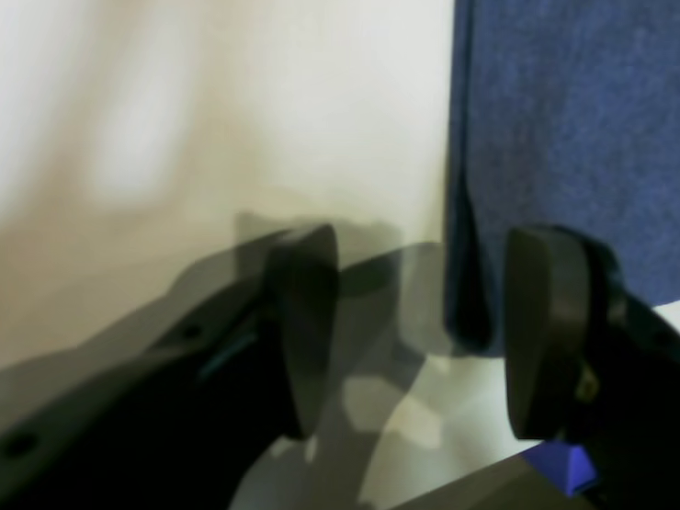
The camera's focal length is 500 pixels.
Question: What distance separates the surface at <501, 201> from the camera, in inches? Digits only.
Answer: 5.4

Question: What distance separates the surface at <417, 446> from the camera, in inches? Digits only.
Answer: 5.9

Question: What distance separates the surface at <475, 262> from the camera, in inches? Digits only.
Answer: 5.5

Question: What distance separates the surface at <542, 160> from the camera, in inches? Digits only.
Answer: 5.5

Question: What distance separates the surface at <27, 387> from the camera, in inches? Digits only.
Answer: 4.4

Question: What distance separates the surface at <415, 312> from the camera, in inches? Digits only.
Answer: 5.4

